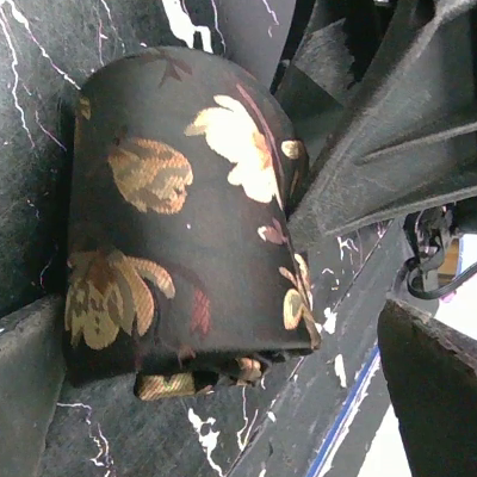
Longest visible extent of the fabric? 87 millimeters
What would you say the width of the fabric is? 54 millimeters
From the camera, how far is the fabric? 110 millimeters
